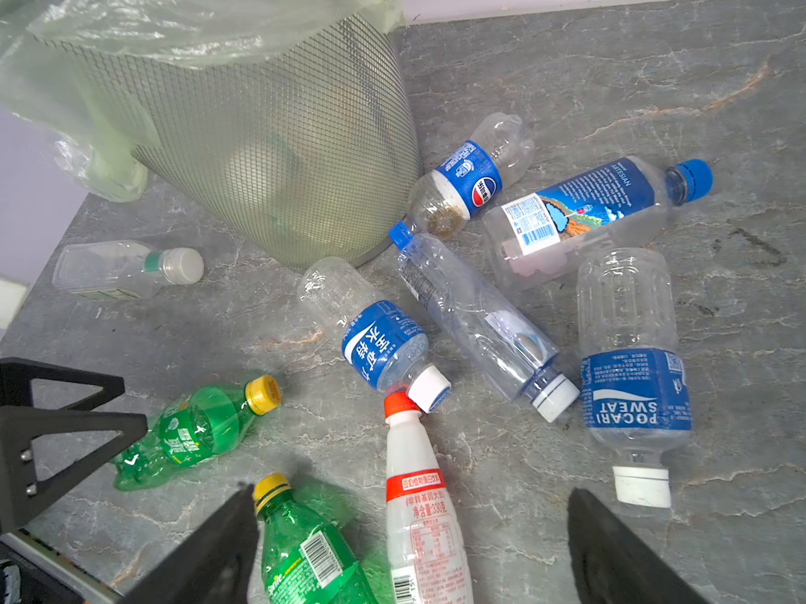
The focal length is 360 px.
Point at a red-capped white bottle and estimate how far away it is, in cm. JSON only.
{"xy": [431, 582], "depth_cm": 22.7}
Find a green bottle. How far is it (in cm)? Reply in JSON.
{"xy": [314, 580], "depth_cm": 24.5}
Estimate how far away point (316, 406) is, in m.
0.35
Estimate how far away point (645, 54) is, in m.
0.39
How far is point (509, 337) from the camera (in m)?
0.27
